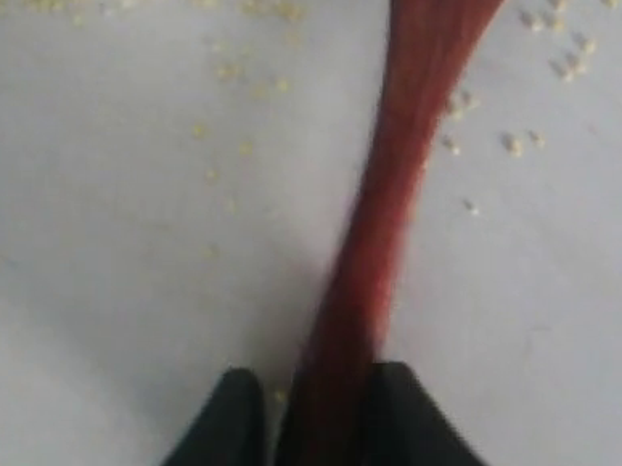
The surface at (529,161) is at a depth of 4.8 inches.
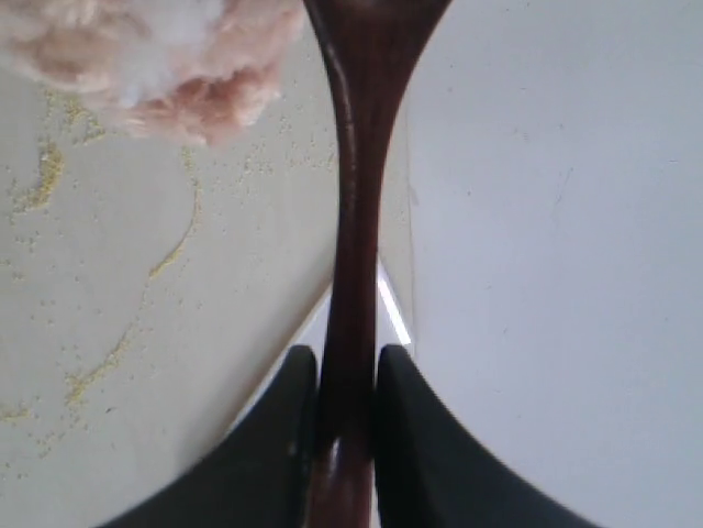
The surface at (271,185) is at a depth of 15.7 inches.
